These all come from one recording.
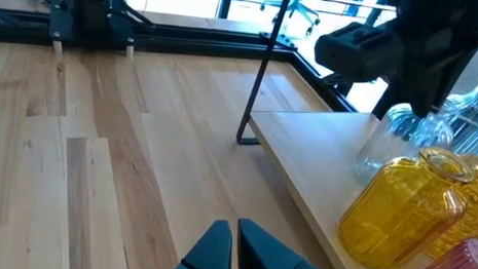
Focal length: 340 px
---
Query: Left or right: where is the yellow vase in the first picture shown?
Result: Right.
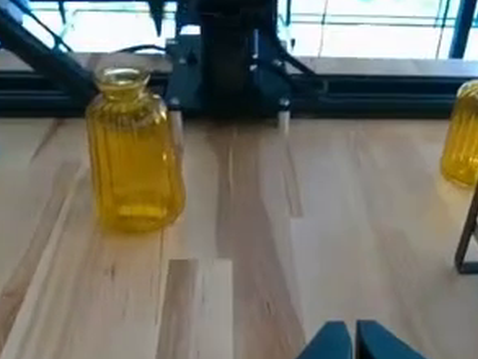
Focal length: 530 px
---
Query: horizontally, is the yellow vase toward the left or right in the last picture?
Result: Left.
